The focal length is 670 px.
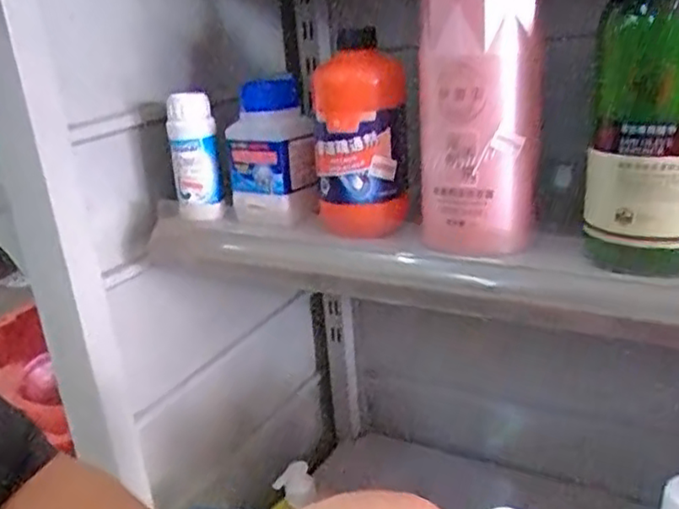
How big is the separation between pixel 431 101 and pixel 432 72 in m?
0.019

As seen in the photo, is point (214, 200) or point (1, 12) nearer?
point (1, 12)

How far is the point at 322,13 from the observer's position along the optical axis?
26.97 inches

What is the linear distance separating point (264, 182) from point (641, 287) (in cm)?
29.5

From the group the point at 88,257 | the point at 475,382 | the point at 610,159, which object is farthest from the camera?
the point at 475,382

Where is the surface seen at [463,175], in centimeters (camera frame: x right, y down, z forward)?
(8.2, -5.3, 44.6)

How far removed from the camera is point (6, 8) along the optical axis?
461mm

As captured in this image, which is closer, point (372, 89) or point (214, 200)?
point (372, 89)

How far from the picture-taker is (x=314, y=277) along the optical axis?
536 millimetres

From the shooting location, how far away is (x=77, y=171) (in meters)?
0.518

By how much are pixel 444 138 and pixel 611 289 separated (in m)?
0.143

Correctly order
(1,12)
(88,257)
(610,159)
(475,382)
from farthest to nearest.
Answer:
(475,382)
(88,257)
(1,12)
(610,159)

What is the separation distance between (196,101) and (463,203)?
9.93 inches

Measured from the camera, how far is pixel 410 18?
493 mm

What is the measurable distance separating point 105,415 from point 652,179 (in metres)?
0.476

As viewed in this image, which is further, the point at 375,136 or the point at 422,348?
the point at 422,348

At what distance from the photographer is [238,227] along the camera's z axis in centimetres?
58.2

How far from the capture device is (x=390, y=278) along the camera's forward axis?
49.6 centimetres

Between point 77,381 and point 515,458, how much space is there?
1.906 feet

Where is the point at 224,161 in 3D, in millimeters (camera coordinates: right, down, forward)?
(-98, -79, 572)

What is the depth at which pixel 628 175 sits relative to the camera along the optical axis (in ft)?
1.353

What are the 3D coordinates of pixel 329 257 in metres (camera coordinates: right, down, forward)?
(-0.008, 0.003, 0.524)

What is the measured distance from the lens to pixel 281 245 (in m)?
0.555
